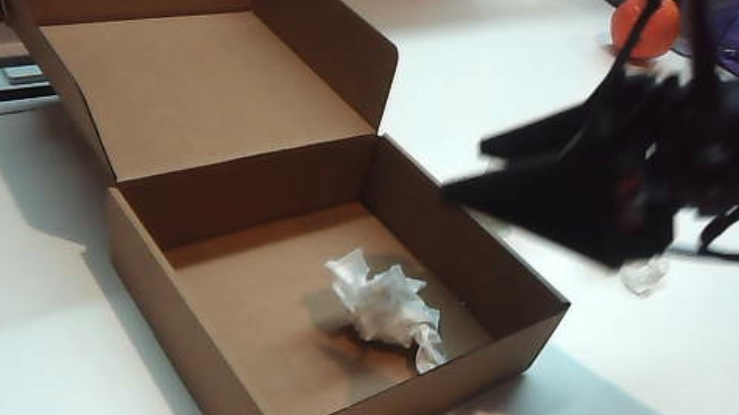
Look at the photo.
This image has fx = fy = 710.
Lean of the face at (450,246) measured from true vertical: 0°
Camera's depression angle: 36°
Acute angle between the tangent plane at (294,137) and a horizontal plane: 1°
